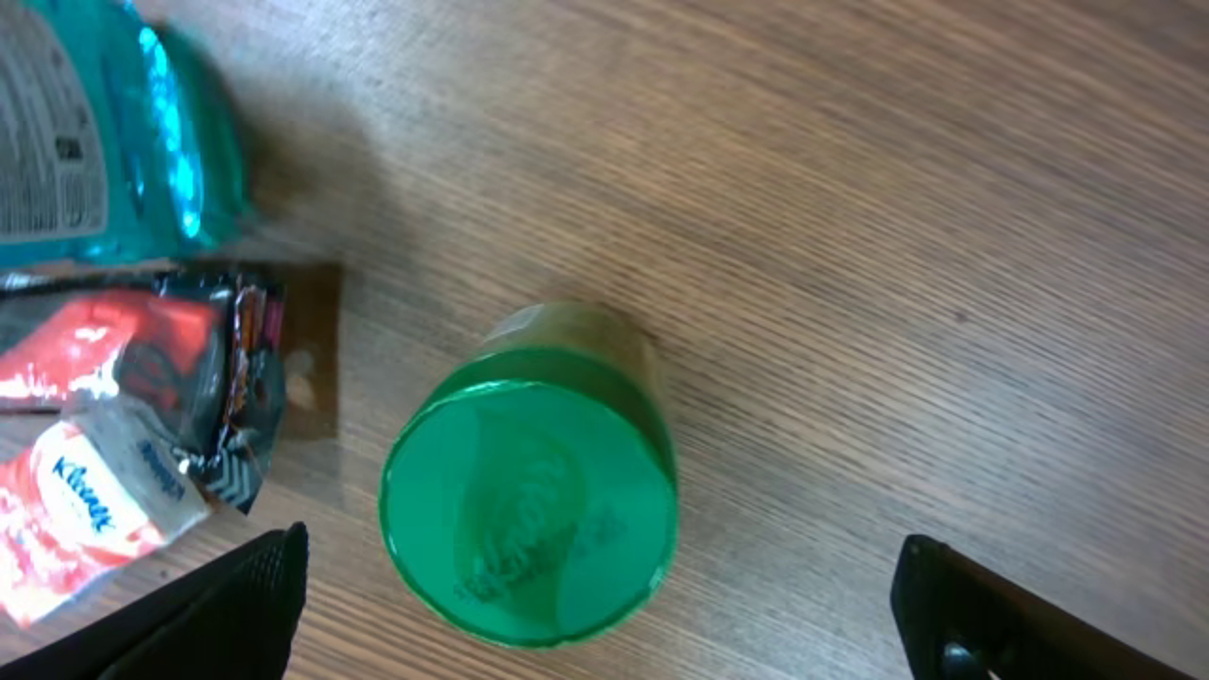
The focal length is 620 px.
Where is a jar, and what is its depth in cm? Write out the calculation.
Position in the image: (531, 495)
Edges: (382, 473), (677, 473)
Size in the image = 677 - 382 = 295 px
Real size: about 6.3 cm
Depth = focal length * real size / size in the image = 620 * 6.3 / 295 = 13.2 cm
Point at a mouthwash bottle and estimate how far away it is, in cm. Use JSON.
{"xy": [95, 133], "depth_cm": 16.0}
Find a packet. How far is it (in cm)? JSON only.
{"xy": [142, 369], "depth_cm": 19.8}
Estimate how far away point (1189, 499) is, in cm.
20.6
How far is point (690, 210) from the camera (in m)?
0.194
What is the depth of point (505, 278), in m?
0.205
